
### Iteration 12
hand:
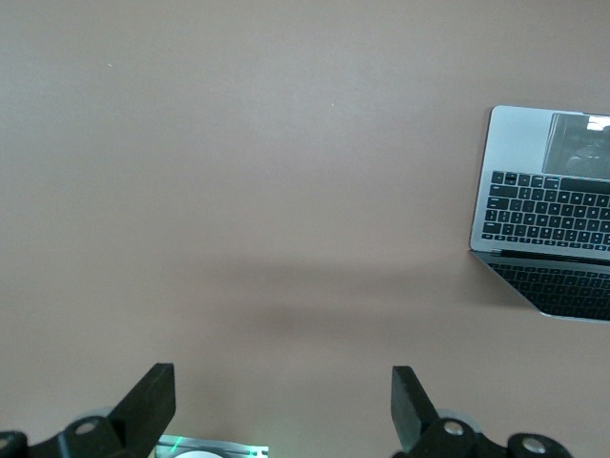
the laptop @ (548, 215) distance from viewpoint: 539 millimetres

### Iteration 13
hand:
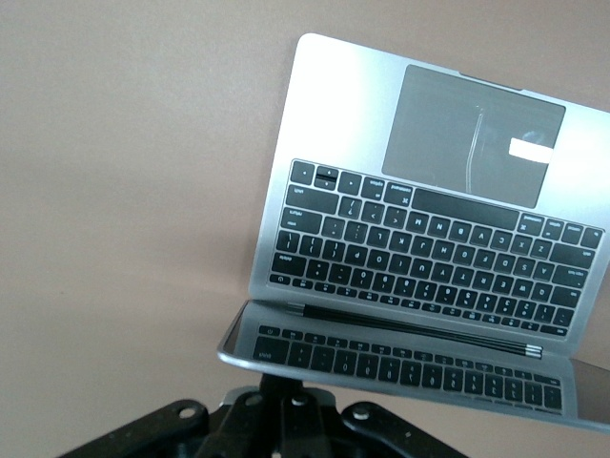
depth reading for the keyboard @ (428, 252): 305 millimetres
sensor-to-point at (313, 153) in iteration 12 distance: 542 millimetres
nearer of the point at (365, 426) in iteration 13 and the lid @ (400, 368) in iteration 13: The point at (365, 426) in iteration 13
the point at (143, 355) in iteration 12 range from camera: 607 millimetres
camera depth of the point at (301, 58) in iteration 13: 272 millimetres
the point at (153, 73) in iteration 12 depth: 531 millimetres
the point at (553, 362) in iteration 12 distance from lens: 583 millimetres
